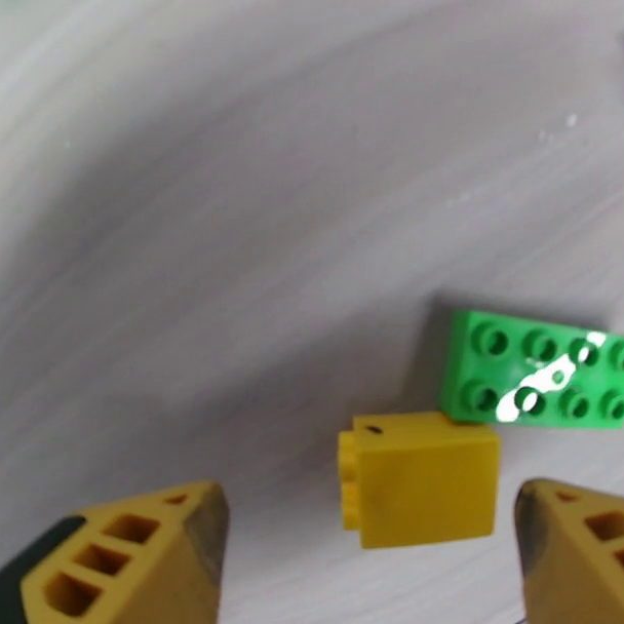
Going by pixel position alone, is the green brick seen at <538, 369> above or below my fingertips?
above
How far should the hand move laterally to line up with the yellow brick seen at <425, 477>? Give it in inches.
right by 0.6 inches
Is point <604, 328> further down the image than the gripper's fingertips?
no
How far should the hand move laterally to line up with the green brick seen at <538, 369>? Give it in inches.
right by 1.9 inches
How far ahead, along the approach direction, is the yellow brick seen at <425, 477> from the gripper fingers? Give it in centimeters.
1.2 centimeters
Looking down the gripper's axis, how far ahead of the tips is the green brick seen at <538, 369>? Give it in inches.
1.4 inches
